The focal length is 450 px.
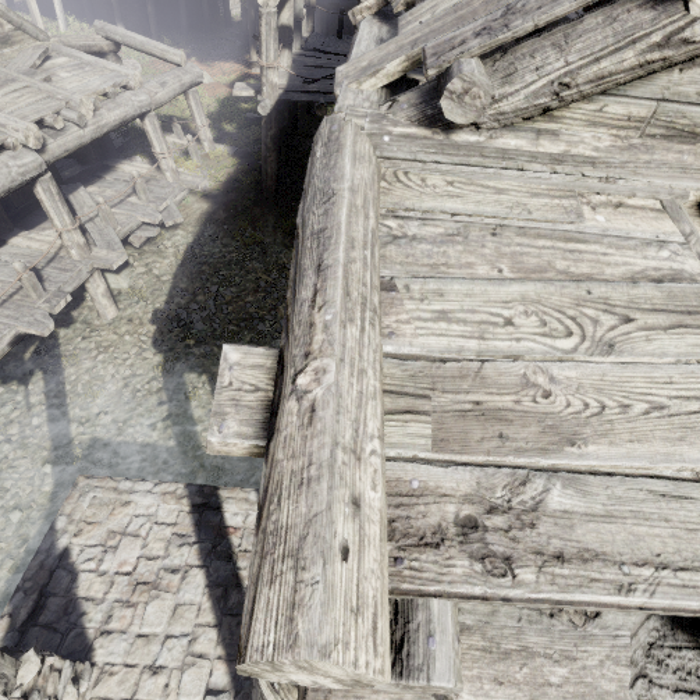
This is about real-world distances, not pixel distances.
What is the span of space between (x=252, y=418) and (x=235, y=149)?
1495 centimetres

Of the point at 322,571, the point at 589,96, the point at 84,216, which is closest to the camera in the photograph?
the point at 322,571

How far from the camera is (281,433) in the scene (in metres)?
1.43

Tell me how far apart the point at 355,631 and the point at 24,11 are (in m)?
44.3

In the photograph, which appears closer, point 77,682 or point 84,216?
point 77,682

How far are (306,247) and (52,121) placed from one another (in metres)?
9.78

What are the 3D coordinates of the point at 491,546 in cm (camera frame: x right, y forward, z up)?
(44, 140, -61)

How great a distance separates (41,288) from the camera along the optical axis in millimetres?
8647

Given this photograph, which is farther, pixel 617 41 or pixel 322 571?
pixel 617 41

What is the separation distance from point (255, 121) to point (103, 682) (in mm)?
16667

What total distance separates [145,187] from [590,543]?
501 inches

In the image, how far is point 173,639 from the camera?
5.62 metres

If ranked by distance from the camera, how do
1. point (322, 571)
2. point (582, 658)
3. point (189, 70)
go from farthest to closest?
point (189, 70) → point (582, 658) → point (322, 571)

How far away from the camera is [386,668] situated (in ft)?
3.85

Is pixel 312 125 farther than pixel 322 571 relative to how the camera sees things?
Yes

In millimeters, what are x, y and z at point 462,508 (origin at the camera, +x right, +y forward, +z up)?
(368, 1459, -517)

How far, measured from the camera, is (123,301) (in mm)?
11051

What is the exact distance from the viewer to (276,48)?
1010cm

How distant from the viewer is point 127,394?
952 centimetres

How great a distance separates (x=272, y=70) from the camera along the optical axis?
409 inches

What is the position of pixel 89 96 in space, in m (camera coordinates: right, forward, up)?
(-5.65, 9.63, 5.51)

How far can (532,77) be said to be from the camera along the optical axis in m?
2.14

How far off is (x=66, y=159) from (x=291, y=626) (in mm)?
15590
